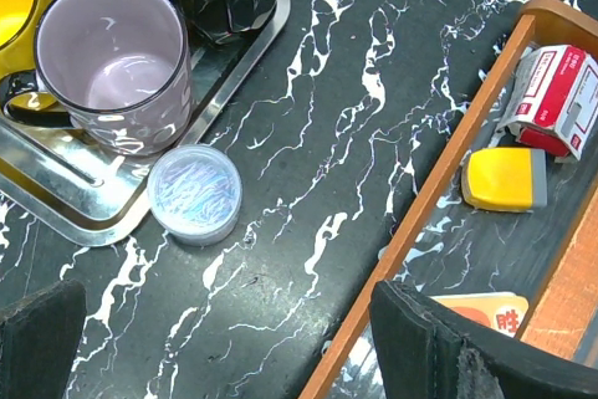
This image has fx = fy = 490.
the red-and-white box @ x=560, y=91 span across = 0.061 metres.
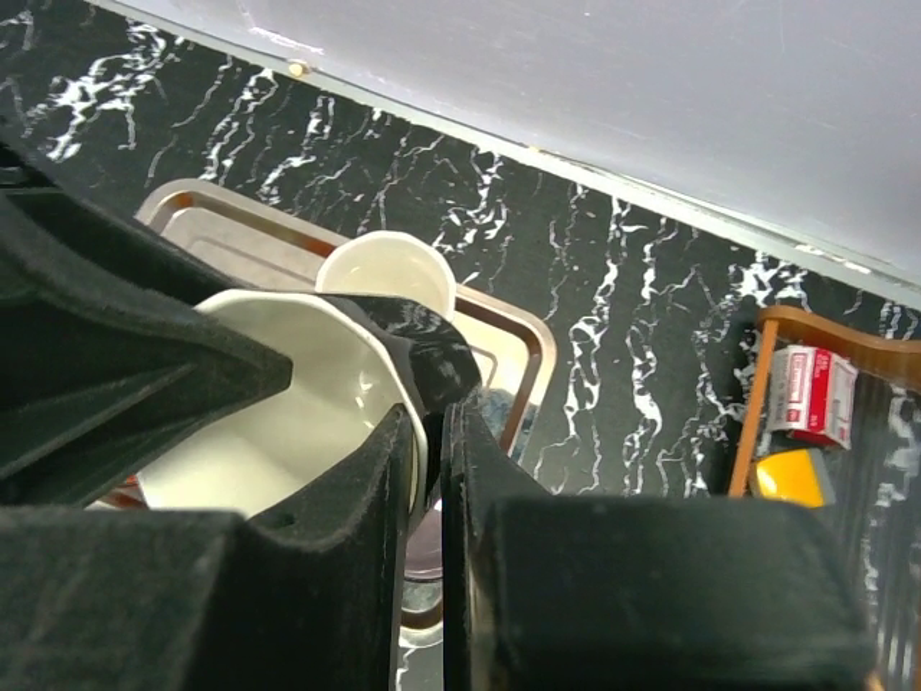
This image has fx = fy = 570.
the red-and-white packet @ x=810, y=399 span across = 0.061 metres.
